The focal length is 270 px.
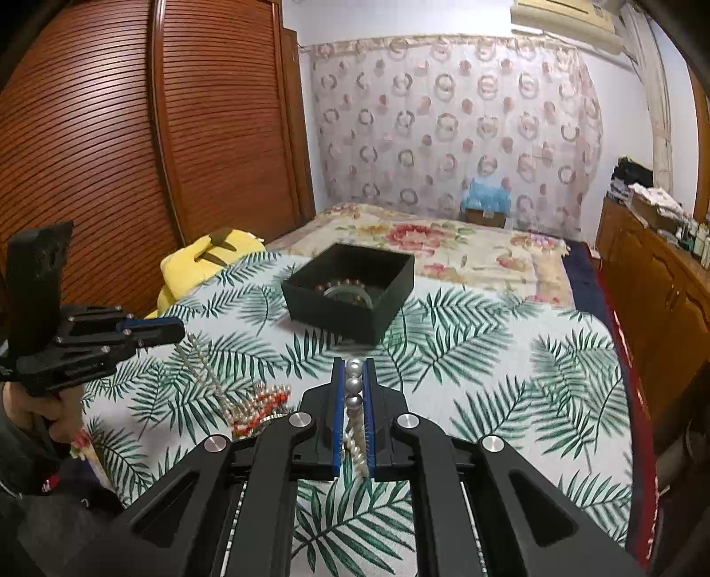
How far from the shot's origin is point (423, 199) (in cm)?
204.0

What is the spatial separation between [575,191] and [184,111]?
2.339 metres

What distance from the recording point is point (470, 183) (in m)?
1.818

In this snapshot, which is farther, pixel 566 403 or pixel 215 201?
pixel 215 201

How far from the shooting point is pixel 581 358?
0.238m

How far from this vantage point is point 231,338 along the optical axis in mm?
336

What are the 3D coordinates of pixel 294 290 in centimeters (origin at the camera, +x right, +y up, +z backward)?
(-7.0, 1.1, -31.9)

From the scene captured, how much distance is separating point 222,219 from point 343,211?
26.85 inches

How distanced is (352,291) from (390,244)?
0.868 meters

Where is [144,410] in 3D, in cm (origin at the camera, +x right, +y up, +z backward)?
(-25.1, -13.3, -23.6)

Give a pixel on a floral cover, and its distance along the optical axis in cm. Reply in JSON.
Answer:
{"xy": [443, 248], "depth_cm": 112.7}

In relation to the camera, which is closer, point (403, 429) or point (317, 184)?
point (403, 429)

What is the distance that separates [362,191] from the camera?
222.8 cm

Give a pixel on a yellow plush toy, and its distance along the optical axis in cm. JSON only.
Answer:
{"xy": [208, 257], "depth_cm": 73.2}

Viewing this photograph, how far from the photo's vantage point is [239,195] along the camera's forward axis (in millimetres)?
1059

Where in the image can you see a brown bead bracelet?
(341, 282)

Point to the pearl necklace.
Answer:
(353, 384)

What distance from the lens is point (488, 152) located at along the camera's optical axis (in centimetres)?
161.8

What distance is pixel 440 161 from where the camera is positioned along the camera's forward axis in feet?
5.946

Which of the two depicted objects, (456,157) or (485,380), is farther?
(456,157)

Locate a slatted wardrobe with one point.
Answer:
(132,155)

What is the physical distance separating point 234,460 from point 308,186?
244.9cm
